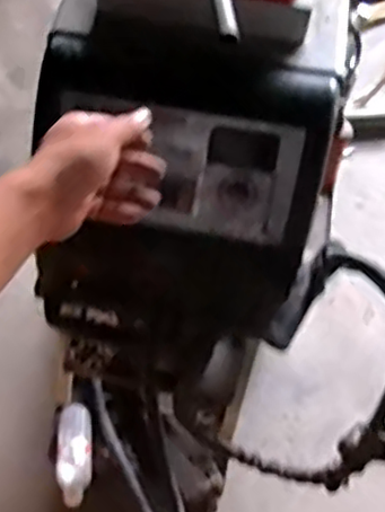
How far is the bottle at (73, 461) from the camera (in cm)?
136.2
